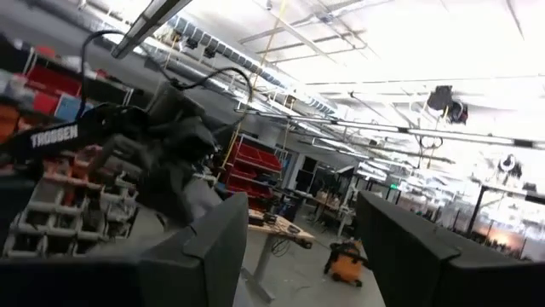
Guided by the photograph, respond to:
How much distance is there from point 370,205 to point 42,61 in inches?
183.09

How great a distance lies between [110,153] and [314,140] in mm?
5946

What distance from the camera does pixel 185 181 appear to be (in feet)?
1.16

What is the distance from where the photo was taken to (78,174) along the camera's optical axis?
196.8cm

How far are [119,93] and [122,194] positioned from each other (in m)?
2.37

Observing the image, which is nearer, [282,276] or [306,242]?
[306,242]

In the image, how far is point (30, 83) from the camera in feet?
7.10

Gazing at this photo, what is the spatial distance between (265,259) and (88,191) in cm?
192.2

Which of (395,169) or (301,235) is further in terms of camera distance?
(395,169)

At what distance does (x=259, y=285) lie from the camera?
119.47 inches

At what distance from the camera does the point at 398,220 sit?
0.253ft

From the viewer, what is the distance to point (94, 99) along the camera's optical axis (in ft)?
12.17

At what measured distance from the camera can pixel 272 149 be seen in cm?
609.5

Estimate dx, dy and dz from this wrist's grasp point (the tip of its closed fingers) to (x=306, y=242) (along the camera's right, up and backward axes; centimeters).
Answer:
(33.6, -92.0, -283.0)

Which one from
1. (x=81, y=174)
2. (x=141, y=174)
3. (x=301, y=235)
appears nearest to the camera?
(x=141, y=174)

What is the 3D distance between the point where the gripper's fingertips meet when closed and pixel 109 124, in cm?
40.0

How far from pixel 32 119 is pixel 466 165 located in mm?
6227

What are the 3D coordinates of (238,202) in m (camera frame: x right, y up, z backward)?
(-0.012, -0.016, -0.092)

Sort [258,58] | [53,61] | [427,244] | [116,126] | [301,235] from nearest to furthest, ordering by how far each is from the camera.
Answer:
[427,244], [116,126], [301,235], [53,61], [258,58]

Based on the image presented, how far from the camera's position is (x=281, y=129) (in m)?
6.15

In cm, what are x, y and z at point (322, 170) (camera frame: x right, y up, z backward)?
(107.8, -34.9, -610.7)

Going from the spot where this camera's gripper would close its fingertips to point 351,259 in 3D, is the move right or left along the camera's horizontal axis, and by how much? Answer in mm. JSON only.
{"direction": "right", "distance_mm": 1133}

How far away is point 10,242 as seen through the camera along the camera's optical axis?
67.86 inches

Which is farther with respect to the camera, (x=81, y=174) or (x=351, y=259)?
(x=351, y=259)

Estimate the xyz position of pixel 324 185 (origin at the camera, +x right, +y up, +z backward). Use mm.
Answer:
(1130, -669, -6079)

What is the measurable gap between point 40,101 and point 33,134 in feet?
5.81

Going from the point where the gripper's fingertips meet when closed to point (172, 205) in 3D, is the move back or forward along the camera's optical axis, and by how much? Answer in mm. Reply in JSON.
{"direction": "forward", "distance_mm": 208}
